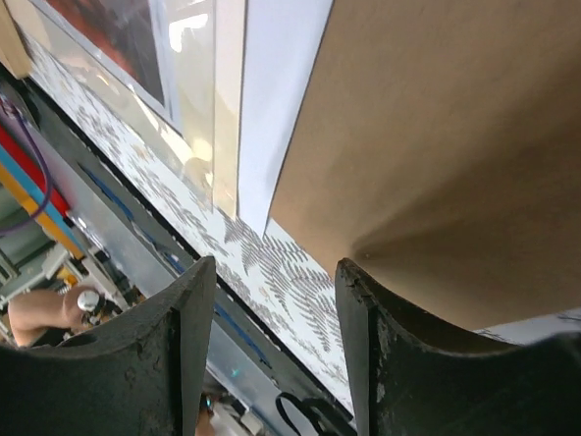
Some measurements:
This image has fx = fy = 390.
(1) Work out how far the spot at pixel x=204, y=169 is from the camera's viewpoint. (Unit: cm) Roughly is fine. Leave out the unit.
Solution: 20
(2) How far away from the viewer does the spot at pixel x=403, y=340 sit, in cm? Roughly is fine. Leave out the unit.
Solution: 7
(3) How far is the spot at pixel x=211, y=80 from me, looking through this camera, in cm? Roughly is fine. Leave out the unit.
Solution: 14
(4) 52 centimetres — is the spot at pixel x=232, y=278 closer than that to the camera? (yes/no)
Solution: yes
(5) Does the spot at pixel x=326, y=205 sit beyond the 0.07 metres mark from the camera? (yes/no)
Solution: yes
